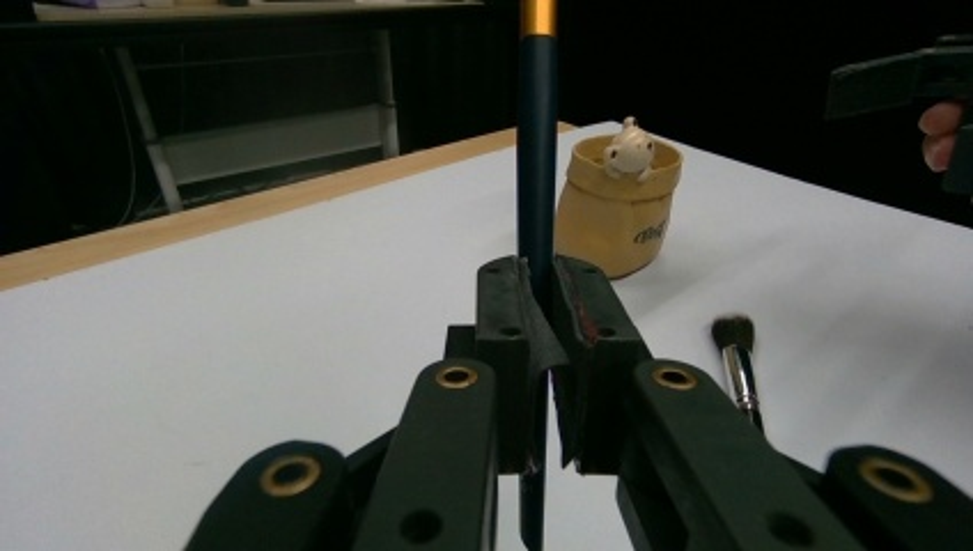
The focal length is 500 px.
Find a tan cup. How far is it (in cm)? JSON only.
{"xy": [613, 210], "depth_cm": 31.6}
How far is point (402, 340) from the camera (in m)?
0.289
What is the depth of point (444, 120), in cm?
187.6
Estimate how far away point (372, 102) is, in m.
1.725
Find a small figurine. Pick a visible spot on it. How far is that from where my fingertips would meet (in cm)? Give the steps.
Where the fingertips would meet: pixel (529, 309), depth: about 11.4 cm
Small figurine: pixel (629, 154), depth: about 28.7 cm
Forward = object depth - fingertip depth = 28.7 - 11.4 = 17.3 cm
Right of the fingertips: about 7.3 cm
Down from the fingertips: about -7.8 cm
Straight-line distance = sqrt(forward^2 + right^2 + down^2) = sqrt(17.3^2 + 7.3^2 + (-7.8)^2) = 20.3 cm
